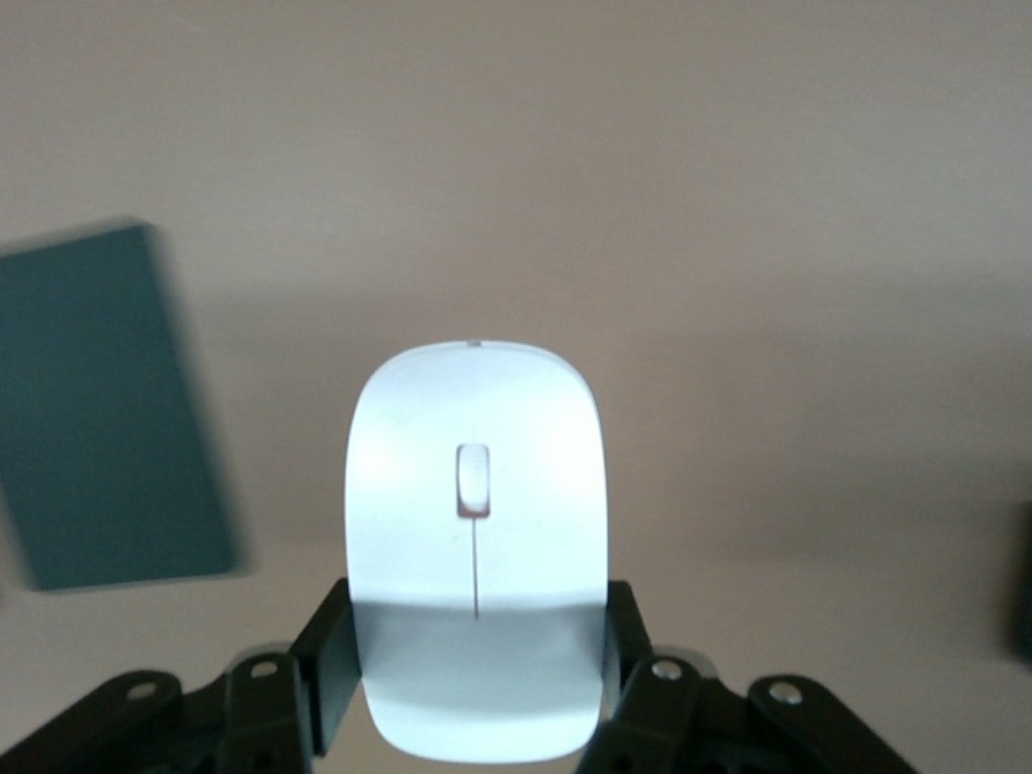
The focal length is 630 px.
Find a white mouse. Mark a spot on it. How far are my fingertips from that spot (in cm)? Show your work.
Where the fingertips would meet: pixel (481, 630), depth: about 16.4 cm
White mouse: pixel (478, 573), depth: about 14.3 cm
Forward = object depth - fingertip depth = 14.3 - 16.4 = -2.1 cm
Right of the fingertips: about 0.0 cm
Down from the fingertips: about -2.1 cm
Distance = sqrt(forward^2 + right^2 + down^2) = sqrt((-2.1)^2 + 0.0^2 + (-2.1)^2) = 3.0 cm
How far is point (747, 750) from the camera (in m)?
0.102
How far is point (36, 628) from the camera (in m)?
0.398
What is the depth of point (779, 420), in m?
0.299
